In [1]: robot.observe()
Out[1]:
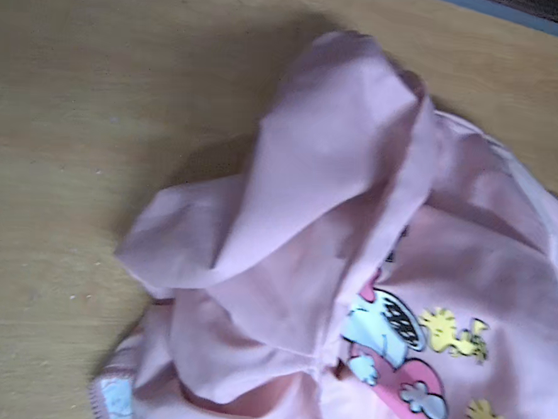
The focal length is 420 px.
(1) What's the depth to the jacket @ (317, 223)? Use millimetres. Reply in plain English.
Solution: 257 millimetres or so.
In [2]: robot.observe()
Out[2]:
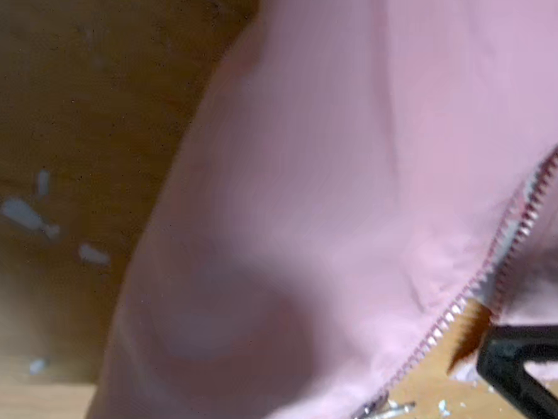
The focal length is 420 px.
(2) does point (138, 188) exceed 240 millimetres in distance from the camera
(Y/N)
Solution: N
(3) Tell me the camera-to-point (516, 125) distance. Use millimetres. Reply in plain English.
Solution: Looks like 84 millimetres.
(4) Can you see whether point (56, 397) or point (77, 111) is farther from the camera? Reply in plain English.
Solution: Farther: point (56, 397)
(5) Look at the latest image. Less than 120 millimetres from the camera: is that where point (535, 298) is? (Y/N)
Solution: N
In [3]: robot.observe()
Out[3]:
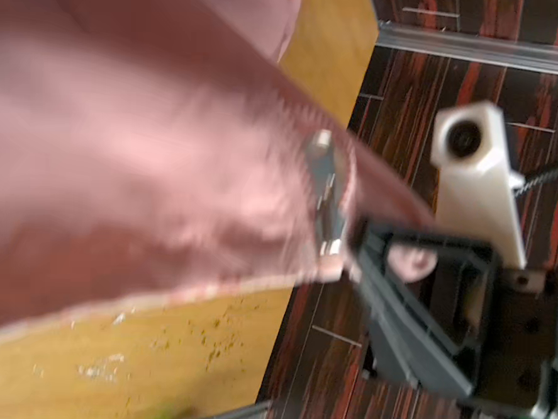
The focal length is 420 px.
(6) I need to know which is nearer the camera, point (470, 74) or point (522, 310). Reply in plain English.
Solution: point (522, 310)
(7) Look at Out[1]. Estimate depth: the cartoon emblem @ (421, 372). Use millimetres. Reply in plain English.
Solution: About 230 millimetres from the camera.
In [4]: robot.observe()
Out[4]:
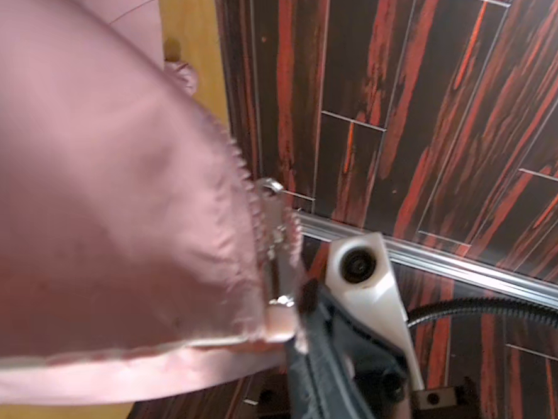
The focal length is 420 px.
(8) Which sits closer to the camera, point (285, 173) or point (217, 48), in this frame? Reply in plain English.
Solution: Pretty sure it's point (217, 48).
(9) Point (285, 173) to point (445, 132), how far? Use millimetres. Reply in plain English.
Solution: They're about 329 millimetres apart.
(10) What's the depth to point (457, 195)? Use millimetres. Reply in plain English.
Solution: Depth: 723 millimetres.
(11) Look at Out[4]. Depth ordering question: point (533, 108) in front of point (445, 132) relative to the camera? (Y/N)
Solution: Y
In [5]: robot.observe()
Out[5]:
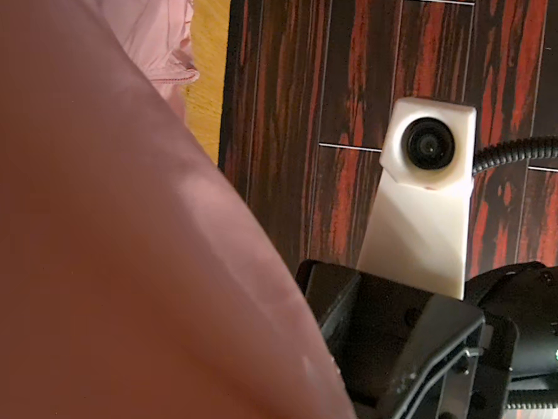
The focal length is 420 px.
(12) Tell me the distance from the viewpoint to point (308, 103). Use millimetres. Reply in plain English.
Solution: Roughly 689 millimetres from the viewpoint.
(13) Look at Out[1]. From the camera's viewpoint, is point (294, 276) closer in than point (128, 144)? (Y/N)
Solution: Y
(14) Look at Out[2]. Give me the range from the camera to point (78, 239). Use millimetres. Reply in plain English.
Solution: It's about 105 millimetres away.
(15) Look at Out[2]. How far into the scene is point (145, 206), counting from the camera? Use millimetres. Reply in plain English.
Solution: About 107 millimetres from the camera.
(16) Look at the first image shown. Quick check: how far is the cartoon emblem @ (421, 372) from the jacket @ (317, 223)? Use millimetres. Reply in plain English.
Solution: It's about 101 millimetres.
